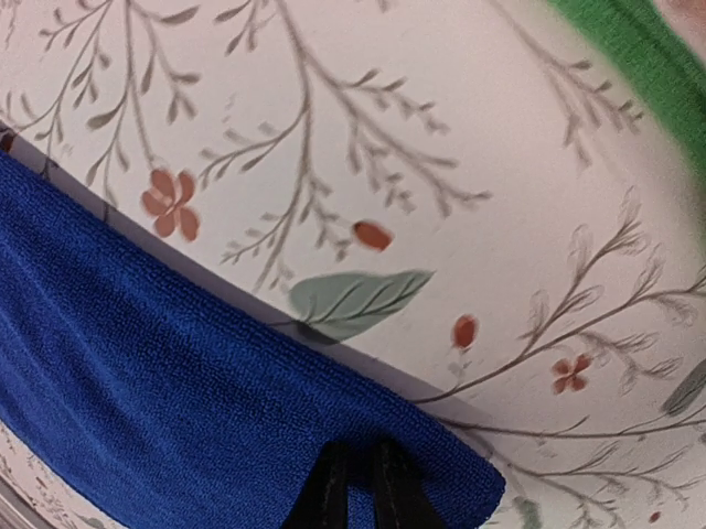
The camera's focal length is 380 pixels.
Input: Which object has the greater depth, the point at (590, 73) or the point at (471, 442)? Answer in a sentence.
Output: It would be the point at (471, 442).
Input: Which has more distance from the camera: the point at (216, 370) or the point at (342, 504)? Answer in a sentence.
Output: The point at (216, 370) lies farther out.
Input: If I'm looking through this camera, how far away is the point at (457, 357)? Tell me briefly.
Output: 85 millimetres, roughly.
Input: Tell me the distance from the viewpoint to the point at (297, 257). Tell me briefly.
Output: Around 83 millimetres.
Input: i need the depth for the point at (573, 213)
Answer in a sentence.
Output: The point at (573, 213) sits about 73 millimetres away.
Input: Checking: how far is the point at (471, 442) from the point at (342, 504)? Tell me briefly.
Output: Roughly 42 millimetres.
